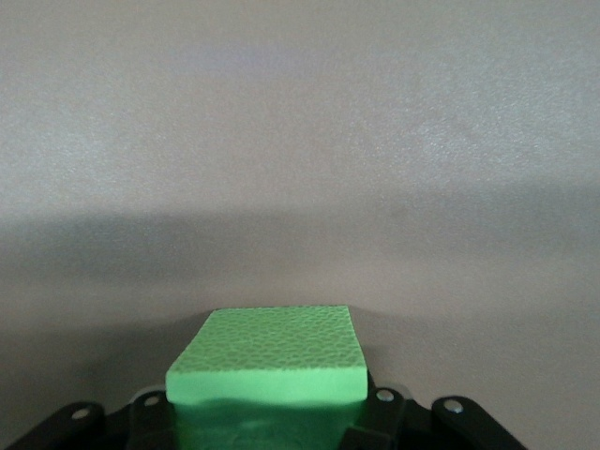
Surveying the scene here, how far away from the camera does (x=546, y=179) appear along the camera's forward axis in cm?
15.3

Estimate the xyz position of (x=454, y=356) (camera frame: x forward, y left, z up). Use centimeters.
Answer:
(16.3, -6.9, -5.9)

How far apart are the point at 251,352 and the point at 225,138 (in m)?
0.090

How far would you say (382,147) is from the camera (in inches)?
6.07

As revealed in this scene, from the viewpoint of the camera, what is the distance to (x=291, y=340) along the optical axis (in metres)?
0.124

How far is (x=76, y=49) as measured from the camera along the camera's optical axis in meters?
0.154

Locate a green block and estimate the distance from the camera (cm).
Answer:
(268,361), 10.9 cm

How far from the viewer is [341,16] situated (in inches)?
5.87

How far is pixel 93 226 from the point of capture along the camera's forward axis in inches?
6.41

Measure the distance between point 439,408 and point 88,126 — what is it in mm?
173

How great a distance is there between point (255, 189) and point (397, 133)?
0.213 ft

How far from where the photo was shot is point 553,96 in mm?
149

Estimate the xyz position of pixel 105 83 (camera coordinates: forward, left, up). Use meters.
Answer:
(0.155, 0.085, 0.062)

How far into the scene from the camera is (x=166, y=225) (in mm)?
161

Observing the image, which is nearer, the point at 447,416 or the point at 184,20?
the point at 447,416

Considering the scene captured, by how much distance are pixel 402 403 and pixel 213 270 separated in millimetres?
95
